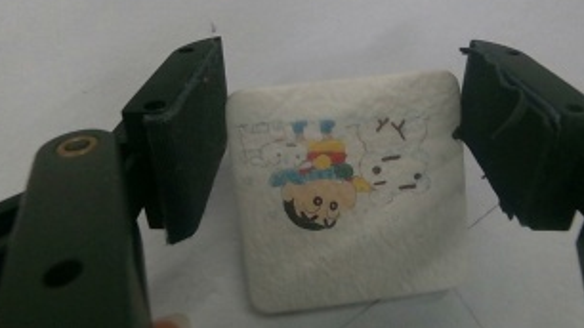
The small square coaster measures 5.3 cm across.
